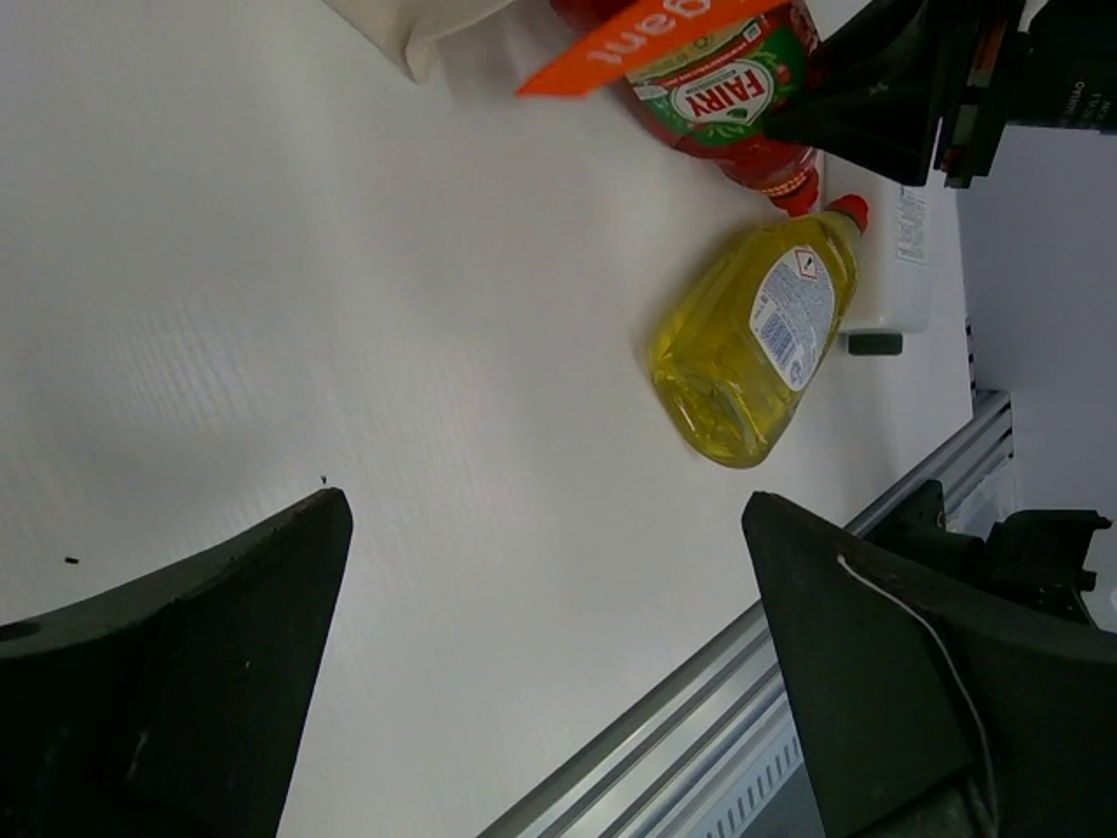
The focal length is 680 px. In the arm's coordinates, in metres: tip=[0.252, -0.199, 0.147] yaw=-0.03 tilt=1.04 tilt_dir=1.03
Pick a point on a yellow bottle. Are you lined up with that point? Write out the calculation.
Yellow bottle: at (740, 350)
Where the gripper would land if it went straight down: (316, 469)
Gap right in the image ≈ 0.207 m
Gap up in the image ≈ 0.057 m
Image right, in the arm's axes = (cos(yaw), sin(yaw)) = (cos(-0.03), sin(-0.03)) = (1.000, -0.030)
Image up, in the arm's axes = (-sin(yaw), cos(yaw)) = (0.030, 1.000)
Move = gap right * image right + gap up * image up = 0.207 * (1.000, -0.030) + 0.057 * (0.030, 1.000) = (0.209, 0.051) m
New position = tip + move = (0.252, -0.199) + (0.209, 0.051) = (0.461, -0.148) m
Distance to move = sqrt(0.209^2 + 0.051^2) = 0.215 m
Lined up (within 0.02 m)? 0.215 >= 0.02, so no
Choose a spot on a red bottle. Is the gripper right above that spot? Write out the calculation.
Red bottle: at (725, 88)
Where the gripper would land if it went straight down: (316, 469)
Gap right in the image ≈ 0.164 m
Gap up in the image ≈ 0.174 m
Image right, in the arm's axes = (cos(yaw), sin(yaw)) = (cos(-0.03), sin(-0.03)) = (1.000, -0.030)
Image up, in the arm's axes = (-sin(yaw), cos(yaw)) = (0.030, 1.000)
Move = gap right * image right + gap up * image up = 0.164 * (1.000, -0.030) + 0.174 * (0.030, 1.000) = (0.169, 0.169) m
New position = tip + move = (0.252, -0.199) + (0.169, 0.169) = (0.421, -0.030) m
Distance to move = sqrt(0.169^2 + 0.169^2) = 0.239 m
Lined up (within 0.02 m)? 0.239 >= 0.02, so no
